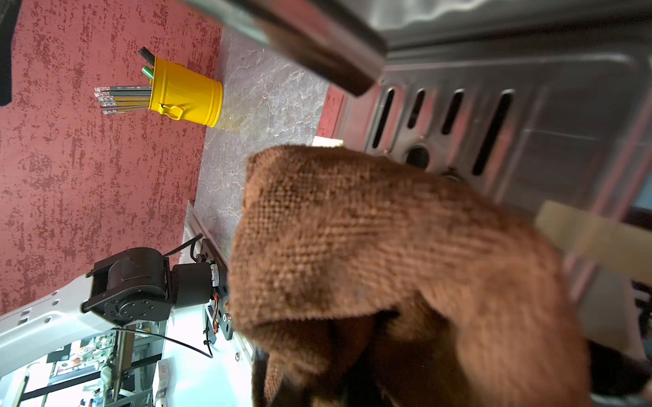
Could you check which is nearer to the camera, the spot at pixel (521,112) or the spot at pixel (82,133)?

the spot at pixel (521,112)

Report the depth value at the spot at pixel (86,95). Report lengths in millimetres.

459 millimeters

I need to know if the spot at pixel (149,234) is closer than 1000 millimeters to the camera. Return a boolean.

true

